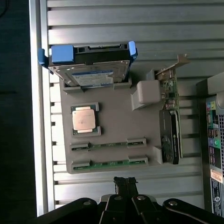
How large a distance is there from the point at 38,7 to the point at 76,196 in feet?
1.314

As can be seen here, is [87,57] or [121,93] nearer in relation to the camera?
[87,57]

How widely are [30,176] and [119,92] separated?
1.062 metres

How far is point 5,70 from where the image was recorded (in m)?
1.225

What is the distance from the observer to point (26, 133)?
46.96 inches

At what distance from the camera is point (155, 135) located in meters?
0.366

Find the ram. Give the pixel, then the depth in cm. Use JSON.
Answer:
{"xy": [109, 163], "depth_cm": 35.0}

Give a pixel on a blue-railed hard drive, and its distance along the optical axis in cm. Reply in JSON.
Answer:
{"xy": [89, 70], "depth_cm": 25.0}

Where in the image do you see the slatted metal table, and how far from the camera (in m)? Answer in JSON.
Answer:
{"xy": [121, 27], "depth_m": 0.386}

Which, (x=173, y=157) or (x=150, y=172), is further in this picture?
(x=150, y=172)

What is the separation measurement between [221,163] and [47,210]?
0.346 metres

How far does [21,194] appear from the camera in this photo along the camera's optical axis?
1.168 meters

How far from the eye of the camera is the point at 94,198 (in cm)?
36.7

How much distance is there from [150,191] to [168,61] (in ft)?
0.888

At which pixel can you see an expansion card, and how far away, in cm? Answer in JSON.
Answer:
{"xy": [170, 121], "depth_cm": 29.7}

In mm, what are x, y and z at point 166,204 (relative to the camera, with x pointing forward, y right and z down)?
(99, 30, 51)

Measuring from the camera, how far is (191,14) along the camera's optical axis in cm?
38.9

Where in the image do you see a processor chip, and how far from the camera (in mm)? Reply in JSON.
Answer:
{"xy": [84, 120], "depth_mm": 355}

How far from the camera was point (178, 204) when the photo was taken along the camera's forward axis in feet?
0.321

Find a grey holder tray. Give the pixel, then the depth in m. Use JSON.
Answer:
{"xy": [117, 117], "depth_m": 0.369}

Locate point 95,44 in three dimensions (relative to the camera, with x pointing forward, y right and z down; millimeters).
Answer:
(385, -34, -141)

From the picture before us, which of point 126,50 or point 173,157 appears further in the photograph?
point 173,157

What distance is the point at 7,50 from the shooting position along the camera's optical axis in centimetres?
123.5
